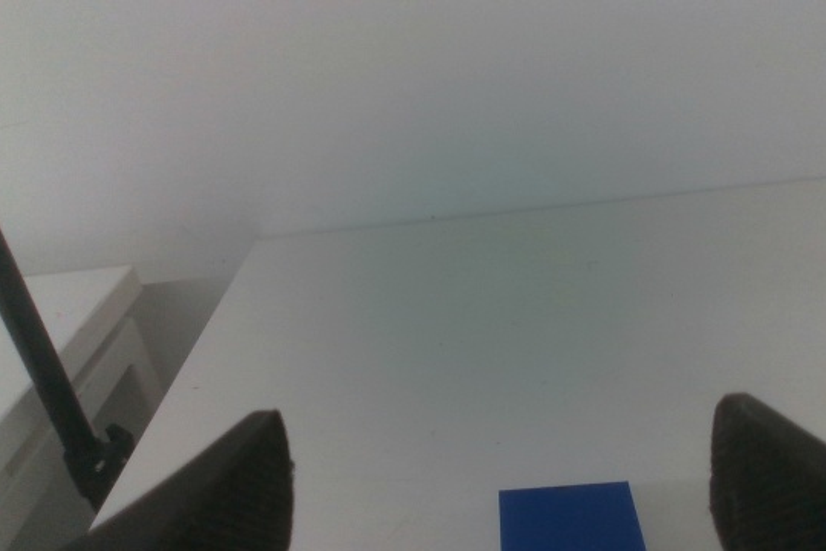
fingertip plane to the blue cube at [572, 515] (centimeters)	10.7
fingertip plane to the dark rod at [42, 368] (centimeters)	29.8
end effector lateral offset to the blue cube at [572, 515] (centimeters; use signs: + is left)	-2.9
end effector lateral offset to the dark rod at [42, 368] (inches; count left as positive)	11.4
